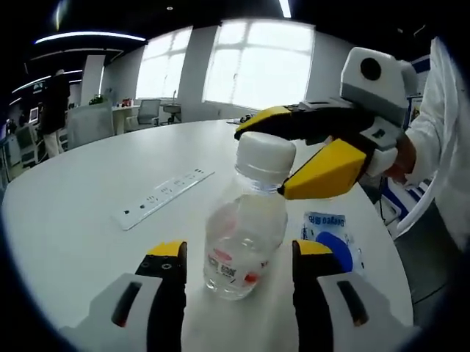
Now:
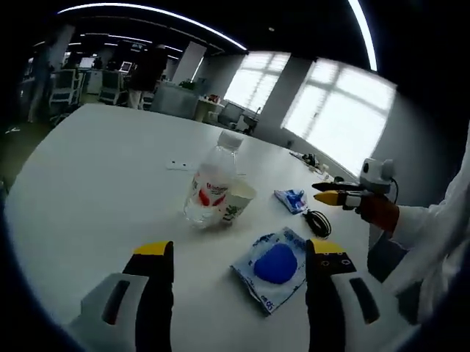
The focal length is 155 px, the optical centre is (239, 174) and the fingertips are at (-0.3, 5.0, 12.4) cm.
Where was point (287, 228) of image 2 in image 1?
[309, 212]
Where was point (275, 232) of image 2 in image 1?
[301, 223]
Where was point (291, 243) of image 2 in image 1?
[321, 225]
